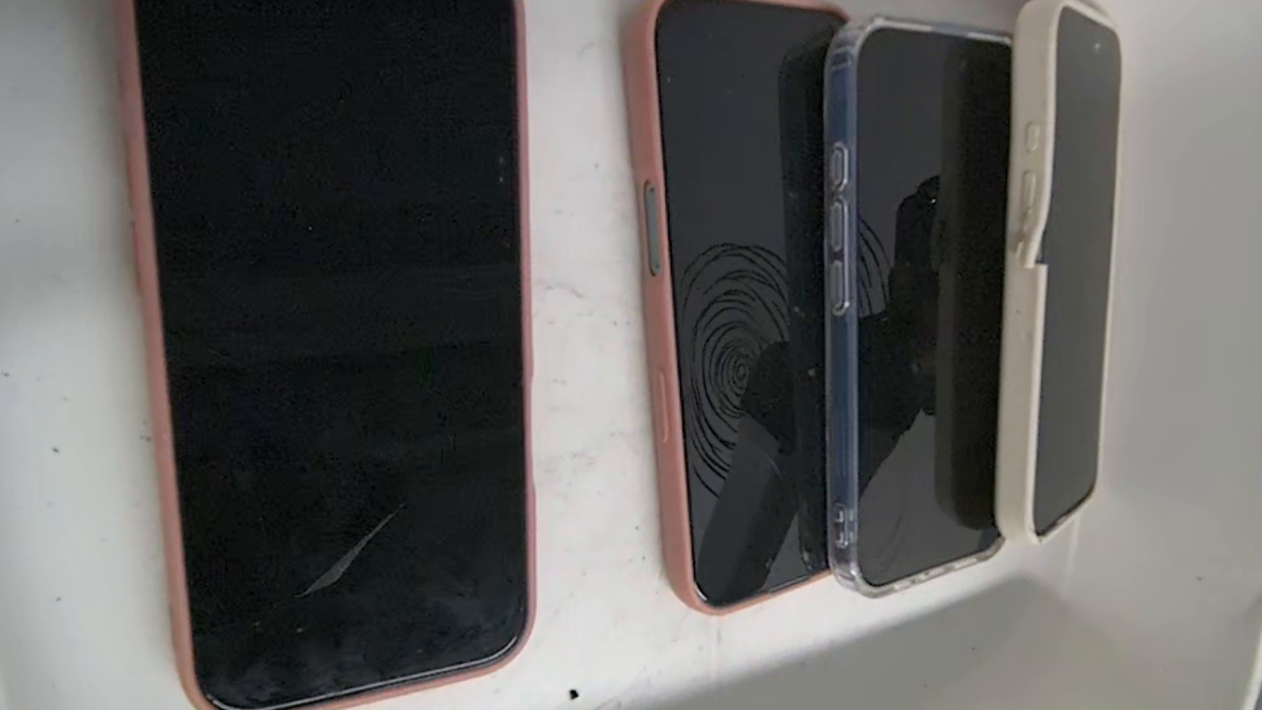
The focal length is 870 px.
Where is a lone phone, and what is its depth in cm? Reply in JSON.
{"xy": [330, 290], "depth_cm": 17.5}
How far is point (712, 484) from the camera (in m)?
0.230
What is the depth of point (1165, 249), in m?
0.300
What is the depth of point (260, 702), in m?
0.178
